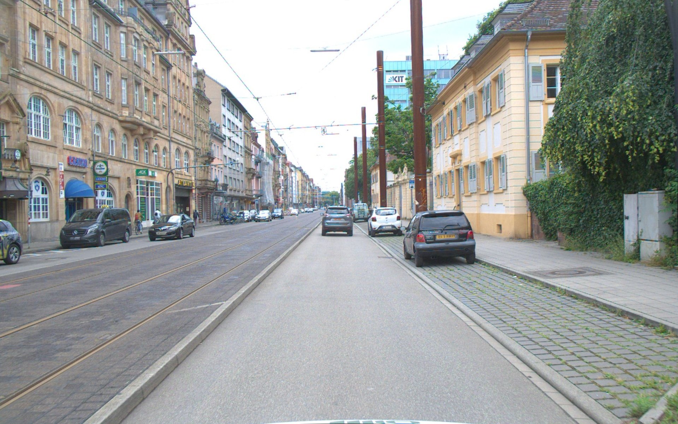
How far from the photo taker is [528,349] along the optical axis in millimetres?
6115

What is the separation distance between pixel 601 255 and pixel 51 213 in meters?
30.5

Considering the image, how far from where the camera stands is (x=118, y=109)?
43996 mm

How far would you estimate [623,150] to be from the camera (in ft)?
42.0

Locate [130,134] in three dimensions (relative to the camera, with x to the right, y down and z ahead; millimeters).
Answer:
(-17469, -5768, 46592)

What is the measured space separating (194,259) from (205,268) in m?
2.79

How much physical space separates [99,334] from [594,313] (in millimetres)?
6331

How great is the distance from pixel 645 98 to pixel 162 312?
9.70m

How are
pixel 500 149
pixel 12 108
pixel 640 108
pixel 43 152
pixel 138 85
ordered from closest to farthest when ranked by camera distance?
pixel 640 108 < pixel 500 149 < pixel 12 108 < pixel 43 152 < pixel 138 85

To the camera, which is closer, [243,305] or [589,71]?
[243,305]

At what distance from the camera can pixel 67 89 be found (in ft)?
117

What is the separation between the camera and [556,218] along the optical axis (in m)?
17.6

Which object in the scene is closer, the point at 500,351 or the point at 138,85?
the point at 500,351

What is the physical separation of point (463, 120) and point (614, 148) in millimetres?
16653

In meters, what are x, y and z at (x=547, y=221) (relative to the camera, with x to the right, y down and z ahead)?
(7.15, 0.44, 20.06)

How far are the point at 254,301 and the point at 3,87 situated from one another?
25801mm

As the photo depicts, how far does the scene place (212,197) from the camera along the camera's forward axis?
253ft

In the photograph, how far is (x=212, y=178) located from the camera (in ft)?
253

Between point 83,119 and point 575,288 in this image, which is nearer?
point 575,288

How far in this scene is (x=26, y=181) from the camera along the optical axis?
29740 millimetres

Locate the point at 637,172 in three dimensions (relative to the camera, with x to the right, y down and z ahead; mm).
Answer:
(6572, -767, 12802)

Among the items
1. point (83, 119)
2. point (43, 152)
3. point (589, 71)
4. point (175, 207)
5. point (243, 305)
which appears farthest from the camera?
point (175, 207)

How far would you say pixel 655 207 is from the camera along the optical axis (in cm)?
1180
